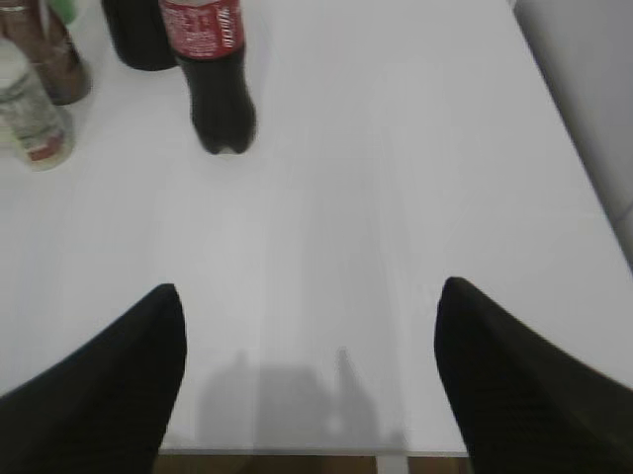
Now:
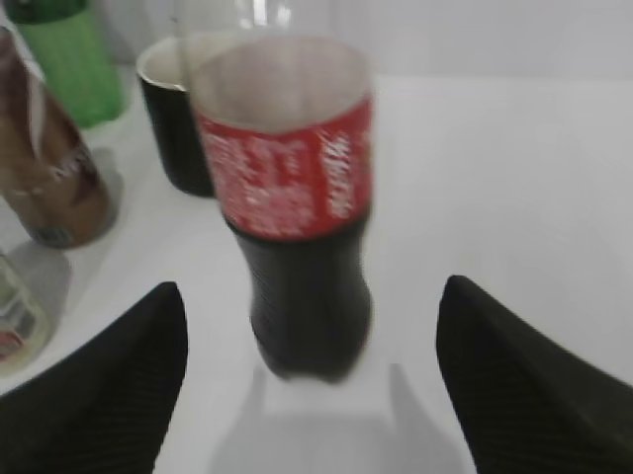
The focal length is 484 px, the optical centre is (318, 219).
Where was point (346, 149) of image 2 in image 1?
[228, 14]
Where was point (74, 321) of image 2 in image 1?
[84, 140]
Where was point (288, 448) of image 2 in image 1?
[219, 180]
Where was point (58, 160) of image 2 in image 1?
[57, 43]
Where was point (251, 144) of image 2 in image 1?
[187, 11]
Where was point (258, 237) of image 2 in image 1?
[193, 58]
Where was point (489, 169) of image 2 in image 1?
[325, 42]
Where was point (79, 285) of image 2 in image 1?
[80, 123]
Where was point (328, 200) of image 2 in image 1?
[223, 39]
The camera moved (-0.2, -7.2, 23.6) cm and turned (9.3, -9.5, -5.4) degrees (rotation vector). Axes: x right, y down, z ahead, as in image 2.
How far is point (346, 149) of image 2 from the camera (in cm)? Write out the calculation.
Match in image 1: (228, 14)
Lens distortion: small
Corrected for the turn = (228, 14) rotated by (-9.3, 9.5, 5.4) degrees = (327, 100)
Shift in y = 100 − 149 = -49 px
Pixels from centre = 100 − 219 = -119 px
Depth = (focal length × move down − pixels from centre × move ahead) ÷ shift = (484 × (-7.2) − (-119) × 23.6) ÷ (-49) = (-3484.8 − (-2808.4)) ÷ (-49) = -676.4 ÷ (-49) = 13.8 cm
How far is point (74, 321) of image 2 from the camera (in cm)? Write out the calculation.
Match in image 1: (84, 140)
Lens distortion: small
Corrected for the turn = (84, 140) rotated by (-9.3, 9.5, 5.4) degrees = (183, 205)
Shift in y = 205 − 321 = -116 px
Pixels from centre = 205 − 219 = -14 px
Depth = (focal length × move down − pixels from centre × move ahead) ÷ shift = (484 × (-7.2) − (-14) × 23.6) ÷ (-116) = (-3484.8 − (-330.4)) ÷ (-116) = -3154.4 ÷ (-116) = 27.2 cm
